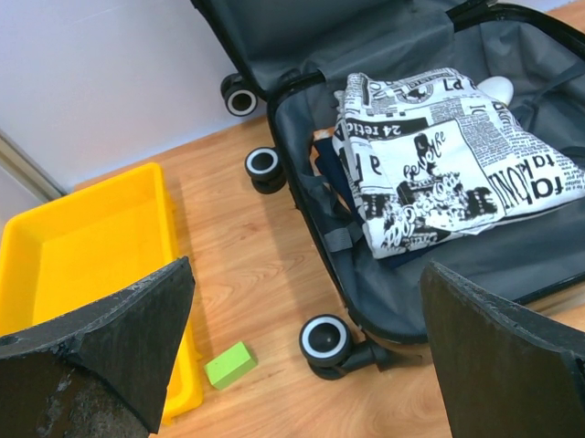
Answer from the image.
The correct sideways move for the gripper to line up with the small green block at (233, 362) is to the left.
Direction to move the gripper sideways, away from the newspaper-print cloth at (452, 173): left.
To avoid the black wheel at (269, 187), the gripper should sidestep right.
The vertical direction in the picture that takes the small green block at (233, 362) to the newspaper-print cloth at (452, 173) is up.
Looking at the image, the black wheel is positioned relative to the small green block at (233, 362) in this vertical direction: up.
